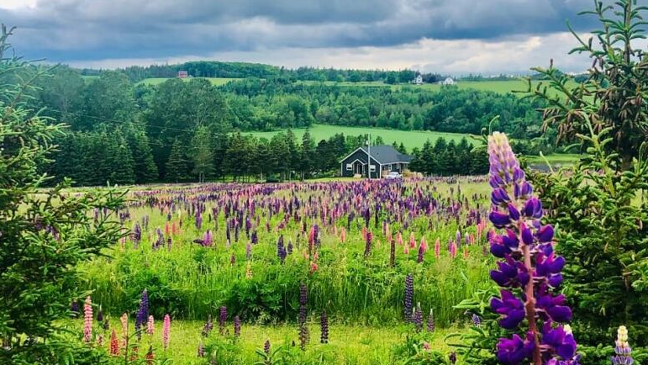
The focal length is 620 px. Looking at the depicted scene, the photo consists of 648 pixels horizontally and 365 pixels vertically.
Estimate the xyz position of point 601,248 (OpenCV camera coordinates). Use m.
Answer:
(1.60, 0.38, 3.56)

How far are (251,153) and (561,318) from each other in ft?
242

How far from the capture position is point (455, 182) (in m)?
23.4

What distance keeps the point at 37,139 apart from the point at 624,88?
5025 mm

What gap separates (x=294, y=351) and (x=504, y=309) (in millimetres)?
4628

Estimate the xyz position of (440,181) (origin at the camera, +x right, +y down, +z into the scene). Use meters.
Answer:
(4.70, -0.05, 24.83)

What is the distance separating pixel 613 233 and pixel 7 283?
404cm

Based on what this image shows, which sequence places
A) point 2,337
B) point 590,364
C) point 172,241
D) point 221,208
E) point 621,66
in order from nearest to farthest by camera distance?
point 590,364
point 2,337
point 621,66
point 172,241
point 221,208

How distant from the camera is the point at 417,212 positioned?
1387 cm

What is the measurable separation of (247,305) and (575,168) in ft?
19.9

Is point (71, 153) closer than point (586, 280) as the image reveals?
No

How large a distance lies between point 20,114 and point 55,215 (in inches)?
53.8

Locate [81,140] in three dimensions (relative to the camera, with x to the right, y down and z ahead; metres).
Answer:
(-28.93, -5.06, 73.56)

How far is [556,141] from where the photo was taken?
5183 millimetres

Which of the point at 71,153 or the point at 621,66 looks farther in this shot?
the point at 71,153

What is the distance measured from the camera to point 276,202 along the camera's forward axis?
1590cm

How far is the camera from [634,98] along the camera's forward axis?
4.96 meters

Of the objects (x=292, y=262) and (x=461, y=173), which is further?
(x=461, y=173)

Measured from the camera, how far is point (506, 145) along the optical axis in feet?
6.41

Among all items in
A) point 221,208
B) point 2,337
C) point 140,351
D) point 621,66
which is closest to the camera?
point 2,337

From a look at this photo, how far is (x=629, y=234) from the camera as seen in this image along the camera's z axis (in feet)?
12.1

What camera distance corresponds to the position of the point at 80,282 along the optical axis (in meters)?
4.78

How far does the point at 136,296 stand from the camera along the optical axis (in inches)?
366
